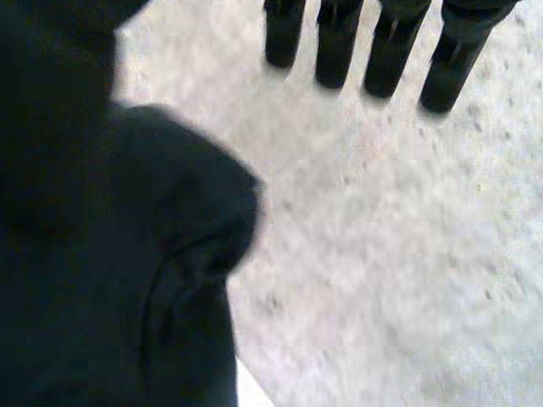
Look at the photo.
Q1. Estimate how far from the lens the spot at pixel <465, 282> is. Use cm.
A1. 40.0 centimeters

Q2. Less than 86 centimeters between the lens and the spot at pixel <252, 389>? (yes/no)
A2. yes

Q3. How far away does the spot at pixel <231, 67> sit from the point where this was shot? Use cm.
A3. 49.9 centimeters

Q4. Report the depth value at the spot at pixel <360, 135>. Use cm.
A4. 45.2 centimeters

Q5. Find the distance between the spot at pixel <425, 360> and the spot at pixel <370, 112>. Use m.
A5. 0.281 meters

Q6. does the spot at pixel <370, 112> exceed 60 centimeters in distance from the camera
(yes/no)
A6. no

